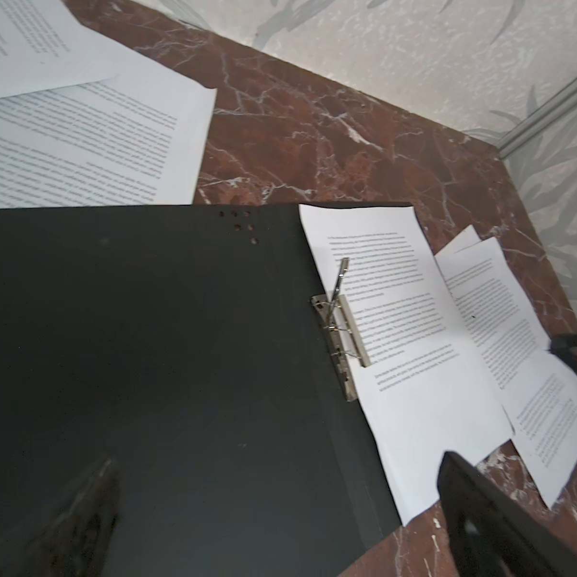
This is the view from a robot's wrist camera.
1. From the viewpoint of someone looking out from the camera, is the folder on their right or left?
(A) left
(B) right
A
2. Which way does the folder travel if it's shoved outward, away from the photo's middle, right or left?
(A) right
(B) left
B
